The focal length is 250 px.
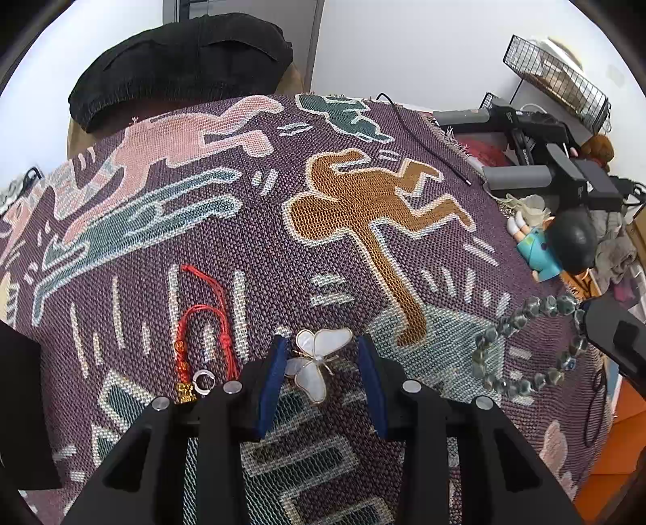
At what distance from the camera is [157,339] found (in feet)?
0.385

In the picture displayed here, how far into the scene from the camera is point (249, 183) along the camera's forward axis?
0.610ft

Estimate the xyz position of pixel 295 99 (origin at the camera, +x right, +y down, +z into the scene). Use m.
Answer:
(-0.036, -0.229, 0.261)

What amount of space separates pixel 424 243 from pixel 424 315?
6.1cm

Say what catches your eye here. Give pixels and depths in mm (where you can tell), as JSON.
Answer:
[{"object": "butterfly brooch", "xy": [313, 363], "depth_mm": 127}, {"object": "red cord bracelet", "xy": [201, 343]}, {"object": "beaded bracelet", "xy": [525, 347]}]

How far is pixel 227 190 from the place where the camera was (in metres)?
0.179

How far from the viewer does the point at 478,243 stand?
0.637ft

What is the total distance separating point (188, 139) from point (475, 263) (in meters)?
0.313

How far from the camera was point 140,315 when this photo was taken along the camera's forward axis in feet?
0.400

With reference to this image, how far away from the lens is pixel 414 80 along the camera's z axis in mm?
662

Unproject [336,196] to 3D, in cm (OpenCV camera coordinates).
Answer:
(1.1, -6.4, 19.2)

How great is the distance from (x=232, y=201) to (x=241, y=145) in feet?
0.279

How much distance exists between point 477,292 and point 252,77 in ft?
1.584

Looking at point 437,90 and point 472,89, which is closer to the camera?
point 472,89

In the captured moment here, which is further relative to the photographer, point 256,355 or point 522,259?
point 522,259

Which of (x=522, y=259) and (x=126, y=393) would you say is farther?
(x=522, y=259)

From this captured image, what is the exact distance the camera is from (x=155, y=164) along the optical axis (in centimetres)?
19.1

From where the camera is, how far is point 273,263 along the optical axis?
15.4 cm
